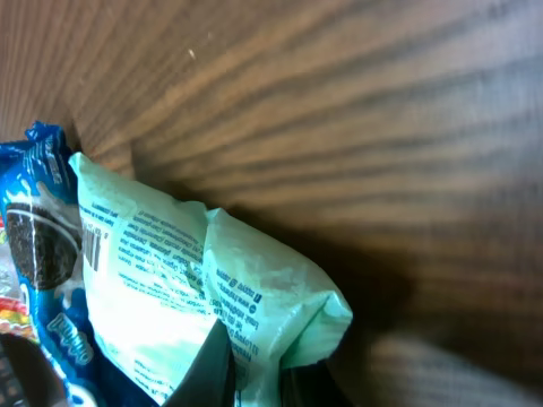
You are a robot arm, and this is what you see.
Input: Tell me by how much point (182, 248) is farther from the camera than point (444, 211). Answer in cm.
Output: 2.7 cm
Input: What's the camera's distance to point (132, 355), in cm?
Output: 11.2 cm
Input: Which has the larger distance to the camera, point (139, 279) or point (406, 231)?
Output: point (139, 279)
Input: how far away is point (510, 159) from the camera in this shot
Answer in cm.
Output: 6.3 cm
